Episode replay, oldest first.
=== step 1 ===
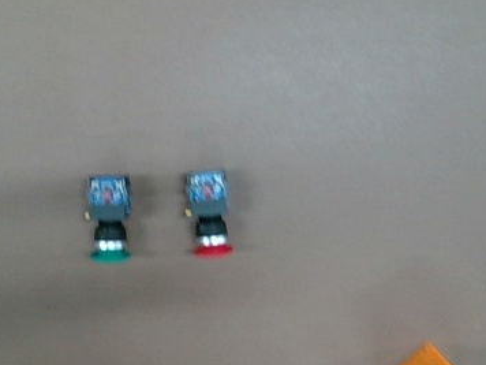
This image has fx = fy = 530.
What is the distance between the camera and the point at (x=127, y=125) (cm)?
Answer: 49.0 cm
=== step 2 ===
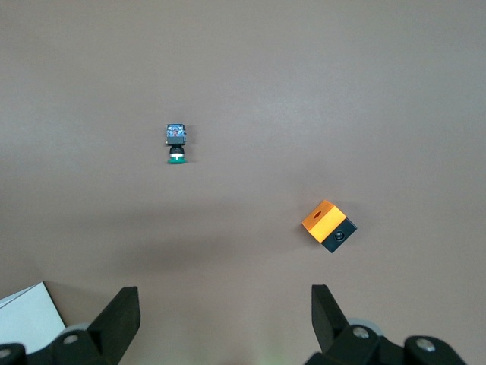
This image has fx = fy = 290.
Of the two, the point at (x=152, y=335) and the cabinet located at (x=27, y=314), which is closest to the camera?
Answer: The cabinet located at (x=27, y=314)
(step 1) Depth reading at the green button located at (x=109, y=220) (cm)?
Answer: 47.7 cm
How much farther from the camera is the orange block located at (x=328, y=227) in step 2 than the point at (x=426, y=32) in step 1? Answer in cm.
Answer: 8.0 cm
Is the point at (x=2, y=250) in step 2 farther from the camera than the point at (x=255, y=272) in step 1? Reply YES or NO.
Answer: YES
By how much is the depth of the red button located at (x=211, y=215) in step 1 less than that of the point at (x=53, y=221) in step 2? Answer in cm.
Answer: 15.9 cm
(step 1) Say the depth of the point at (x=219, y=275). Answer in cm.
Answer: 50.7 cm
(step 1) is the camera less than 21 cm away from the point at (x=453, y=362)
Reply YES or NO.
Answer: NO
